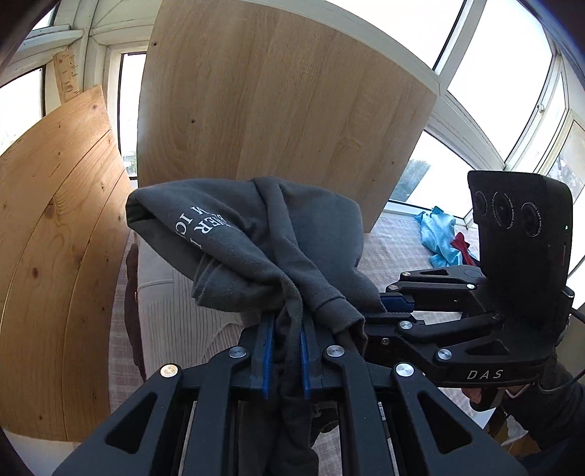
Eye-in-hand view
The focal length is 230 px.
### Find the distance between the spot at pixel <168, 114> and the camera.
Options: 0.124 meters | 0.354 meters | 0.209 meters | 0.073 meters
0.209 meters

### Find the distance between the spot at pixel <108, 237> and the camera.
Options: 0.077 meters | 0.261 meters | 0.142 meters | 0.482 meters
0.261 meters

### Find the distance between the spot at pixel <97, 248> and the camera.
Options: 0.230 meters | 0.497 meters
0.230 meters

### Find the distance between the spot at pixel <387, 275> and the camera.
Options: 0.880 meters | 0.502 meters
0.502 meters

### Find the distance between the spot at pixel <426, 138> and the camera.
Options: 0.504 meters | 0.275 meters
0.504 meters

